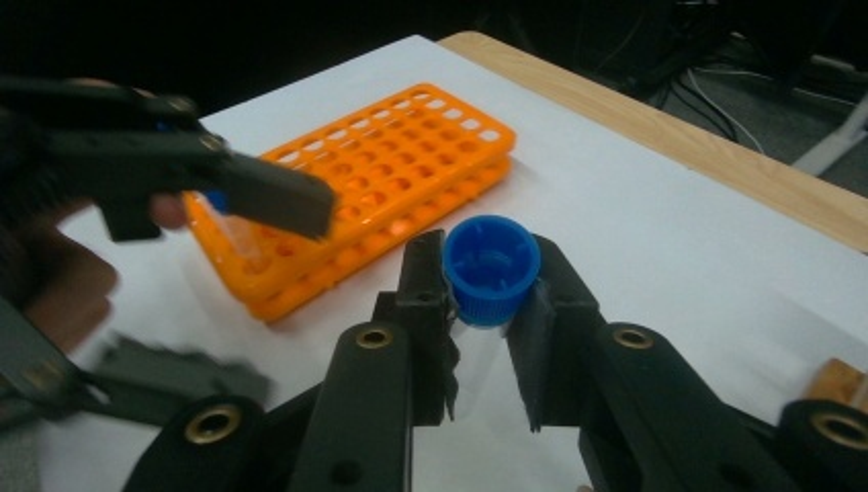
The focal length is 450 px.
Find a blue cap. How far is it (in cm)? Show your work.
Location: (490, 251)
Opposite edges: (477, 216), (511, 319)
Apparent size = √((511 - 477)² + (319 - 216)²) = 108 px
Physical size ≈ 2.2 cm
Distance from the camera = focal length · physical size / apparent size = 450 · 2.2 / 108 = 9.2 cm
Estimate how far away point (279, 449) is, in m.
0.061
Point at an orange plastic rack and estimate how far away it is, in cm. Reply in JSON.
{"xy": [408, 158], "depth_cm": 34.9}
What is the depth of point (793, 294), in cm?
29.6
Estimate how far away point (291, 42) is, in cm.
104.0
